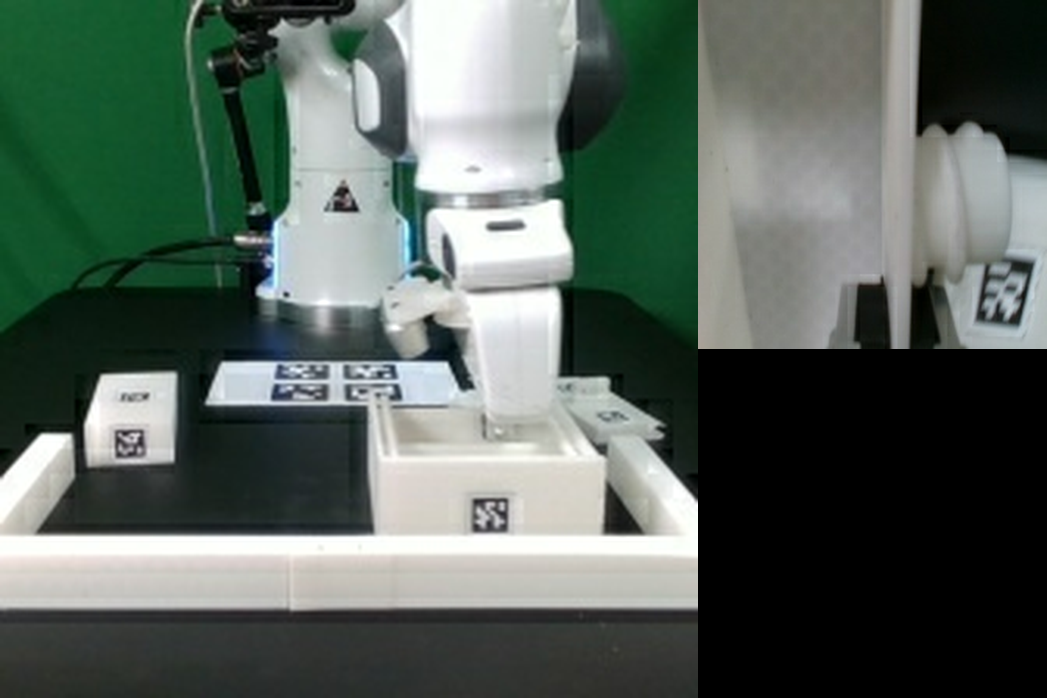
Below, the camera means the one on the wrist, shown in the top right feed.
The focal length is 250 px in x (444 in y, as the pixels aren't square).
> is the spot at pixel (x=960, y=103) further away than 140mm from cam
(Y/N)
N
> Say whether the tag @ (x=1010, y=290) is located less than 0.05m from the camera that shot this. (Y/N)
N
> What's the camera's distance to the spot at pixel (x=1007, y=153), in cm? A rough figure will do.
10cm
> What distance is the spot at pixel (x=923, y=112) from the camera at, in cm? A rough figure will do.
9cm
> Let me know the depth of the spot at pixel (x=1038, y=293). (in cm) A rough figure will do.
10cm
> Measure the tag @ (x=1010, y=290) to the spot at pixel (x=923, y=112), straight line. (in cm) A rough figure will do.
5cm
